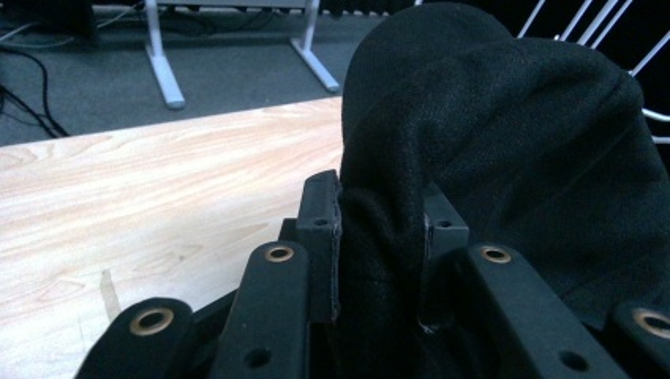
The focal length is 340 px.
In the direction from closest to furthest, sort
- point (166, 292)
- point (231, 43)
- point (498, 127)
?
point (498, 127), point (166, 292), point (231, 43)

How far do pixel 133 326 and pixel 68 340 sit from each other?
28.5 centimetres

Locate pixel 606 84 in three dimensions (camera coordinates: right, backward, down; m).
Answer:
(0.087, -0.109, -0.034)

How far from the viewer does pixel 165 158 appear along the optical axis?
40.5 cm

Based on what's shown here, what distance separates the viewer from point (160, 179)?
38.3 cm

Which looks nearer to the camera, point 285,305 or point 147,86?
point 285,305

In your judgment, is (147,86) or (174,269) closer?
(174,269)

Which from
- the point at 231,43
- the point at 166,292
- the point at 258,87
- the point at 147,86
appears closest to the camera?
the point at 166,292

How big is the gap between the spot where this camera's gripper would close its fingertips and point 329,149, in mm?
381

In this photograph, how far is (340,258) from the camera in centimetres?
8.7

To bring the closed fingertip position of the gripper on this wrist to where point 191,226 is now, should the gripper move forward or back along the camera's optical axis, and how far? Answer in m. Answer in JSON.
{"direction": "forward", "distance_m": 0.241}

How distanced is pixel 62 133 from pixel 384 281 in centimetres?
141.4

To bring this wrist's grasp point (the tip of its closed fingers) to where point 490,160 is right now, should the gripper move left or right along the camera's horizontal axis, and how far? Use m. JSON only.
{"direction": "right", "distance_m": 0.041}

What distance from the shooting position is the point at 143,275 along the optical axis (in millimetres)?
310

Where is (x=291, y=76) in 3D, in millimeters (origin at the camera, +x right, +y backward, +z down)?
(-216, -1699, -562)

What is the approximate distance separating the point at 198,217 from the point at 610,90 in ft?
1.151

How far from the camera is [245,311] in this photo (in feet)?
0.190

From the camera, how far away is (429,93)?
0.090m

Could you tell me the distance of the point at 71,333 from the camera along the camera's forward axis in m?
0.267

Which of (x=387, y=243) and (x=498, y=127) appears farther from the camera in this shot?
(x=498, y=127)

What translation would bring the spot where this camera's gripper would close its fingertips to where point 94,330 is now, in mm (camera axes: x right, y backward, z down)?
(-202, -158, 105)

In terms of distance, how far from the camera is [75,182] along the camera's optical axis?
35.5 cm

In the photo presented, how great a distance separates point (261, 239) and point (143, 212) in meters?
0.124

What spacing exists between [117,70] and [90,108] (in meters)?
0.265

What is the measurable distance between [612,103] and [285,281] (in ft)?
0.391

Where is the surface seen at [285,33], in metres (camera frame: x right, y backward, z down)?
(-0.290, -1.987, -0.907)

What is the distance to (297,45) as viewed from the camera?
1.872 m
